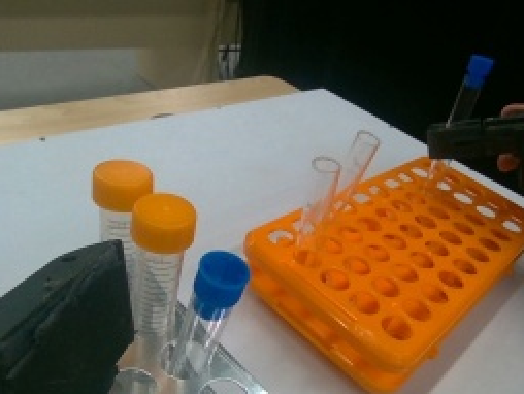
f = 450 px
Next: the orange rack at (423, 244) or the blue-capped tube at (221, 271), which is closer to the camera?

The blue-capped tube.

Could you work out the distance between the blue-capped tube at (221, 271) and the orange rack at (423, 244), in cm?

Roughly 21 centimeters.

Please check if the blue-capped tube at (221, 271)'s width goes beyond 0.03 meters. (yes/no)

No.

